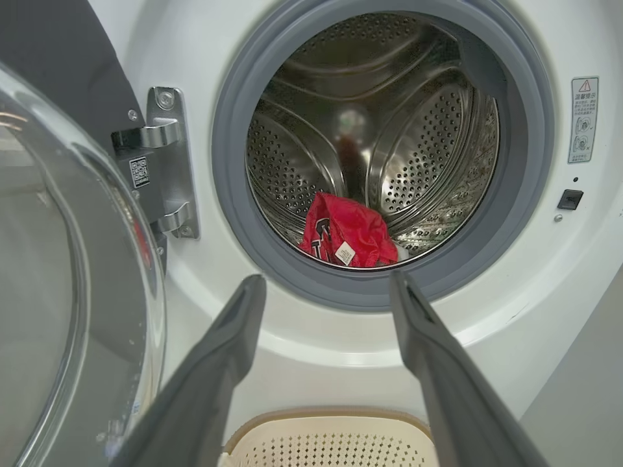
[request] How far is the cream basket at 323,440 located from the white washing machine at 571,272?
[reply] 38.1 cm
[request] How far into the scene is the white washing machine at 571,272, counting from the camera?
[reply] 33.1 cm
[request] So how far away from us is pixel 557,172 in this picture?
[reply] 29.4 cm
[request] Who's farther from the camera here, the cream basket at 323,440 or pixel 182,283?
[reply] the cream basket at 323,440
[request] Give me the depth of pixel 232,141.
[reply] 27.8 cm
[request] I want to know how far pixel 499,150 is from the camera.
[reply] 33.0 cm
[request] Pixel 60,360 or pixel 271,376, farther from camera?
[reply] pixel 271,376
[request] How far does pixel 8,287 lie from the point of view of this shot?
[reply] 15.7 cm
